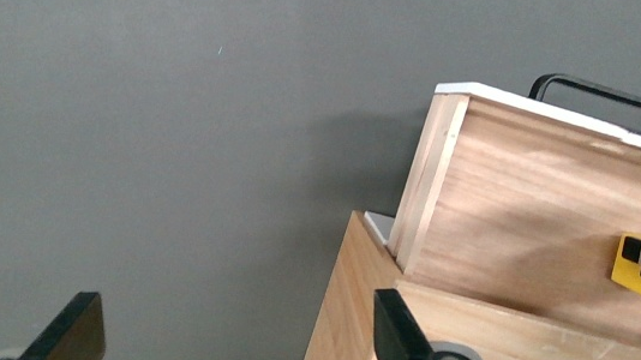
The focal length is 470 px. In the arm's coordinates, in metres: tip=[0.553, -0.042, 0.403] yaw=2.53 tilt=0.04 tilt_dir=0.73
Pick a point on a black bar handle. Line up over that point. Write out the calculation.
Black bar handle: pixel (563, 79)
Where the gripper would land: (265, 153)
Offset right in the image ≈ 0.278 m
Offset up in the image ≈ 0.084 m
Image right, in the arm's axes = (cos(yaw), sin(yaw)) = (cos(2.53), sin(2.53)) = (-0.819, 0.574)
Image up, in the arm's axes = (-sin(yaw), cos(yaw)) = (-0.574, -0.819)
Move = offset right × image right + offset up × image up = 0.278 × (-0.819, 0.574) + 0.084 × (-0.574, -0.819) = (-0.276, 0.091) m
Target = tip + move = (0.553, -0.042) + (-0.276, 0.091) = (0.277, 0.049) m
Distance to move = √((-0.276)² + 0.091²) = 0.291 m
Lined up before moving (within 0.02 m)? 0.291 ≥ 0.02, so no
